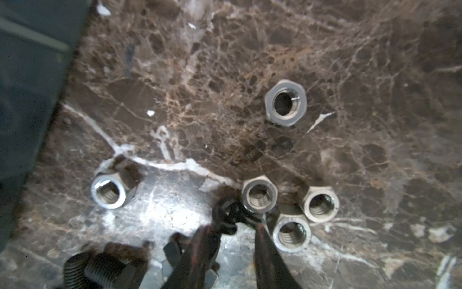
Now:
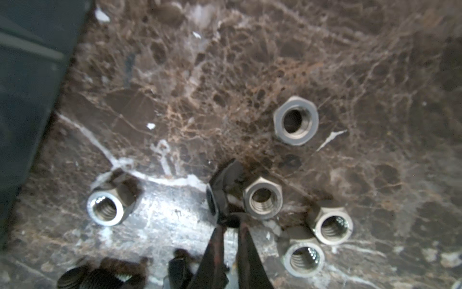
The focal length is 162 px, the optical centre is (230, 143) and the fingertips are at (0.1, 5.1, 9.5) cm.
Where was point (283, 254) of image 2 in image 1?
[271, 229]
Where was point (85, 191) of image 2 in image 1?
[89, 178]
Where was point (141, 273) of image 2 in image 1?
[143, 257]
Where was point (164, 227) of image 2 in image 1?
[165, 210]
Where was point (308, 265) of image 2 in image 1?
[296, 240]
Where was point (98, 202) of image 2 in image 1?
[102, 185]
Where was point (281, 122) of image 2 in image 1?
[272, 104]
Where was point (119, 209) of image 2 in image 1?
[122, 192]
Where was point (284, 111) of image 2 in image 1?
[274, 93]
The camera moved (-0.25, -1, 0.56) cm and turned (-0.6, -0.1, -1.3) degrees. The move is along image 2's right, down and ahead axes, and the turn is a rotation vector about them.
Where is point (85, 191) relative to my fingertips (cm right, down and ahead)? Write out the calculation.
Match in image 1: (89, 178)
Lens distortion: small
Without the rotation = (89, 178) rotated by (0.6, 0.1, 1.3) degrees = (89, 173)
Shift in y = 173 − 191 = -18 px
Pixels from centre = 173 − 143 = 30 px
Depth = (focal length × move down − pixels from centre × move ahead) ÷ shift = (162 × (-1) − 30 × 0.56) ÷ (-18) = (-162 − 16.8) ÷ (-18) = -178.8 ÷ (-18) = 9.9 cm
Right of the camera = (x − centre x) × depth ÷ focal length = (85 − 230) × 9.9 ÷ 162 = -8.9 cm
Down from the camera = (y − centre y) × depth ÷ focal length = (191 − 143) × 9.9 ÷ 162 = 2.9 cm
Offset = (right, down, depth) − fingertips = (-8.9, 2.9, 9.9) − (0.1, 5.1, 9.5) = (-9.0, -2.2, 0.4) cm
Between the fingers? no
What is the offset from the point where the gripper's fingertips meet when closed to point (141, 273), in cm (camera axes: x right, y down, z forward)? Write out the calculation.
Match in image 1: (143, 257)
Lens distortion: small
Without the rotation = (143, 257) rotated by (0.6, 0.1, 1.3) degrees = (141, 252)
Shift in y = 252 − 273 = -21 px
Pixels from centre = 252 − 143 = 109 px
Depth = (focal length × move down − pixels from centre × move ahead) ÷ shift = (162 × (-1) − 109 × 0.56) ÷ (-21) = (-162 − 61.04) ÷ (-21) = -223.04 ÷ (-21) = 10.6 cm
Right of the camera ≈ -5.8 cm
Down from the camera ≈ 8.0 cm
Offset = (right, down, depth) − fingertips = (-5.8, 8.0, 10.6) − (0.1, 5.1, 9.5) = (-5.9, 2.9, 1.1) cm
Between the fingers? no
